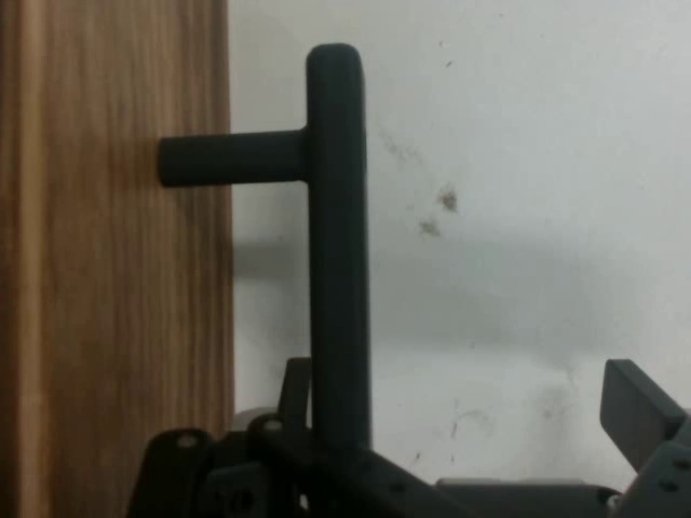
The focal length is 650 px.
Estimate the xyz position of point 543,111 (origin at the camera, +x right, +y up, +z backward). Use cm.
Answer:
(7.0, 5.2, -23.2)

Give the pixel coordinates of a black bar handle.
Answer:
[337,216]

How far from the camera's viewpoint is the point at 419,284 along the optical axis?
235 mm

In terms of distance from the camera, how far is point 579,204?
9.06 inches

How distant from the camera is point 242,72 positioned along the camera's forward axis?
241mm

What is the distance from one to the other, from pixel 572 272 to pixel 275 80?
0.127 meters

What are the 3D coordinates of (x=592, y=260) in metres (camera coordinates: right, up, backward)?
(0.086, -0.001, -0.229)

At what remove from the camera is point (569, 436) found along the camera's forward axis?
0.750 ft

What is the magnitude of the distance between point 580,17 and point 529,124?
1.63 inches

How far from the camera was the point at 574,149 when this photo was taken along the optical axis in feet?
0.757

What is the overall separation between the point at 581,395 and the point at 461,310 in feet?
0.164

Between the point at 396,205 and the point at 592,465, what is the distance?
4.45 inches

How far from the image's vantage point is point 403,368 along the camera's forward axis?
0.772 feet

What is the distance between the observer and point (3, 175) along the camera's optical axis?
11.3 cm

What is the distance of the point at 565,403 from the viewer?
9.02 inches
